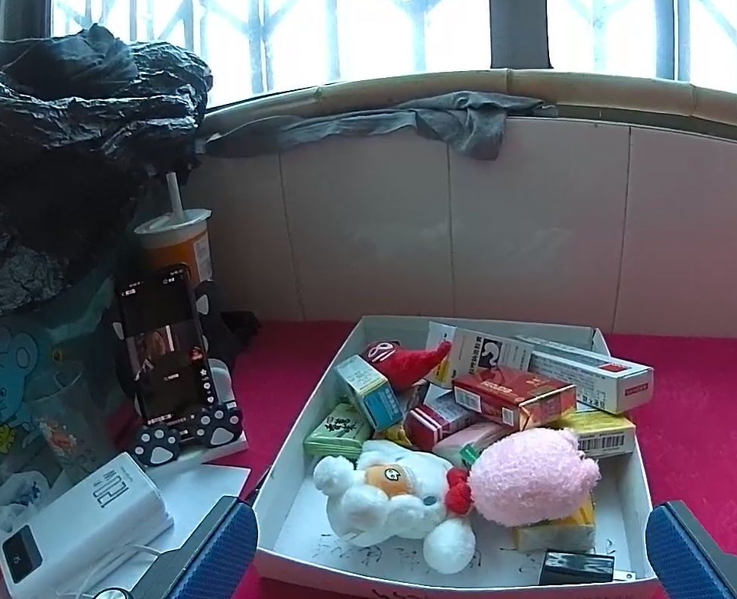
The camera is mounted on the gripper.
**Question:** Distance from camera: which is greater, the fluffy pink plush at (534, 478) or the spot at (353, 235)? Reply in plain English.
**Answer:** I think the spot at (353, 235).

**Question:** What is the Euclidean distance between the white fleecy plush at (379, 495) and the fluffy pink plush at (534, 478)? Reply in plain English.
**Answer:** I'd say 3.6 inches.

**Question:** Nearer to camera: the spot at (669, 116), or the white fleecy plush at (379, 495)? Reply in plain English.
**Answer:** It looks like the white fleecy plush at (379, 495) is nearer.

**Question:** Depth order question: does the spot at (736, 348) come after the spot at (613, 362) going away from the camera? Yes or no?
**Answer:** Yes.

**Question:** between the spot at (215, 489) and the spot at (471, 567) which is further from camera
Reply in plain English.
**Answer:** Looks like the spot at (215, 489).

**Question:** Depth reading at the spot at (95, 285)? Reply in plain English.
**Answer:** About 17.3 inches from the camera.

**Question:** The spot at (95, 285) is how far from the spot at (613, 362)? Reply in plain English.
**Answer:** Around 19.7 inches, point to point.

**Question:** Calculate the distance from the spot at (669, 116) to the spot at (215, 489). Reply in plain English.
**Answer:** About 23.9 inches apart.

